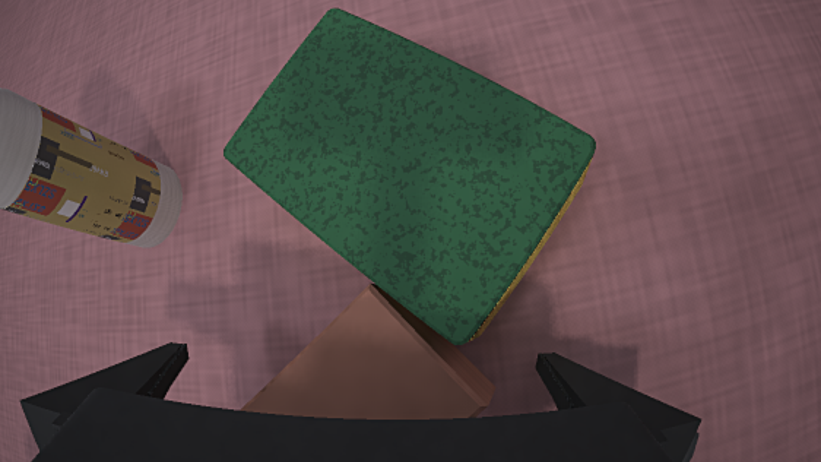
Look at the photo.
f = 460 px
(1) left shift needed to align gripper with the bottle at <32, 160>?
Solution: yes
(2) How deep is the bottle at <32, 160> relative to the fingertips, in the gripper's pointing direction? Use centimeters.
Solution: 0.9 cm
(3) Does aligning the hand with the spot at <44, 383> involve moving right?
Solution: no
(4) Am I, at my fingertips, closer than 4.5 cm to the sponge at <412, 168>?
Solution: no
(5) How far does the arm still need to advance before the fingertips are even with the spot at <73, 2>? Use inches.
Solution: 8.5 in
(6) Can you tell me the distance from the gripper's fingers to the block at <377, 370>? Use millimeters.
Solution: 13 mm
